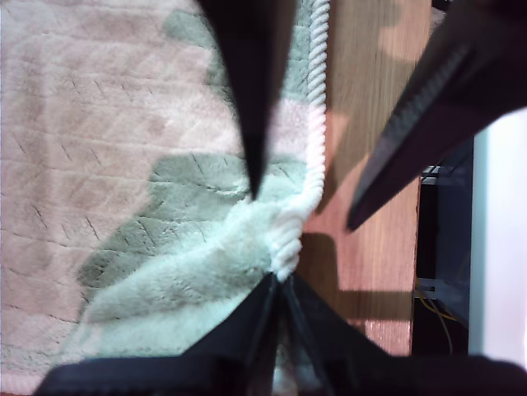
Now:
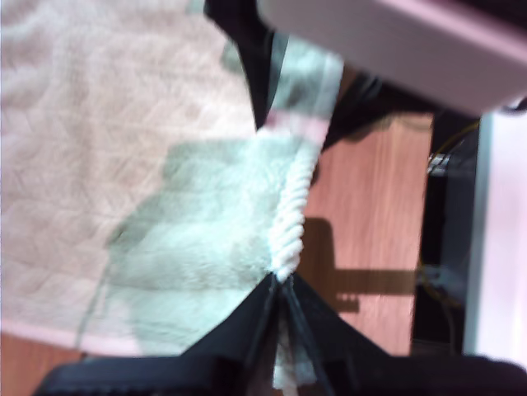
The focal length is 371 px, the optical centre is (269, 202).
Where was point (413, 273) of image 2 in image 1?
[409, 295]
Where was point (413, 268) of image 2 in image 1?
[409, 289]
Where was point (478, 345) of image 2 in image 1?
hidden
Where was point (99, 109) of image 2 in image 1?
[56, 123]
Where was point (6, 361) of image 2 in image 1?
out of view
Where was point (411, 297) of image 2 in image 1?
[407, 324]
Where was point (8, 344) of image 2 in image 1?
out of view
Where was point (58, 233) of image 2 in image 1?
[9, 263]
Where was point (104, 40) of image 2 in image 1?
[62, 49]
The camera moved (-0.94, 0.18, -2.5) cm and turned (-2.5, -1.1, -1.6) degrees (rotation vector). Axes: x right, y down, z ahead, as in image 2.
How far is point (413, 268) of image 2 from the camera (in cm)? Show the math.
In image 1: (409, 289)
Lens distortion: small
With the camera's turn undone = (409, 289) rotated by (2.5, 1.1, 1.6) degrees = (414, 277)
Parallax in y = 277 − 268 = 9 px, too small to triangulate
Estimated depth ≈ 21.7 cm
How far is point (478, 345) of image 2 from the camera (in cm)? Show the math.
In image 1: hidden, so can't triangulate
Estimated depth ≈ 20.9 cm
